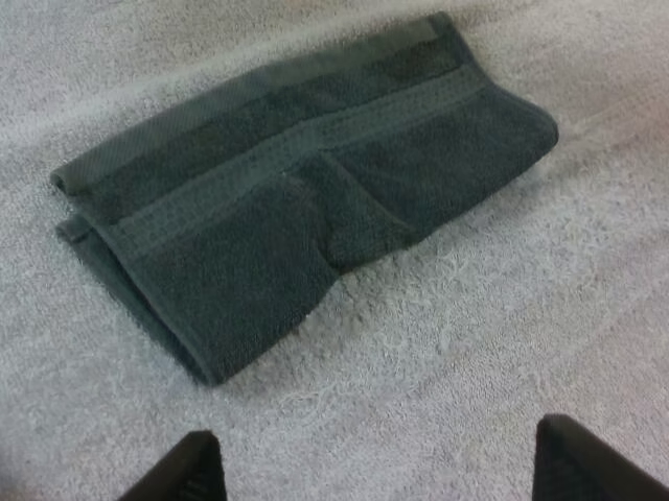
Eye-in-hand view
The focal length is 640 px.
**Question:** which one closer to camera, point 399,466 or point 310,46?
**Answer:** Point 399,466.

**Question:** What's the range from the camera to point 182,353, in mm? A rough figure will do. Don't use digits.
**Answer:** Two hundred sixty-three millimetres.

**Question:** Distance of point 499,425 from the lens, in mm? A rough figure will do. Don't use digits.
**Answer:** Two hundred eighty millimetres.

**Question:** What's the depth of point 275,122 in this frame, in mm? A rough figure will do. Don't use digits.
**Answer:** Three hundred sixteen millimetres.

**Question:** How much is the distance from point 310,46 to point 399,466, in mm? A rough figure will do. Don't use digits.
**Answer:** Two hundred thirty-five millimetres.

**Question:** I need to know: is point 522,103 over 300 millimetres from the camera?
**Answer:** Yes.

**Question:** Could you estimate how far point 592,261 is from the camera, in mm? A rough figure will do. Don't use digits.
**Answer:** Three hundred thirty millimetres.

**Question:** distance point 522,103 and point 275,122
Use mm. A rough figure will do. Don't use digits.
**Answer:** One hundred forty-two millimetres.

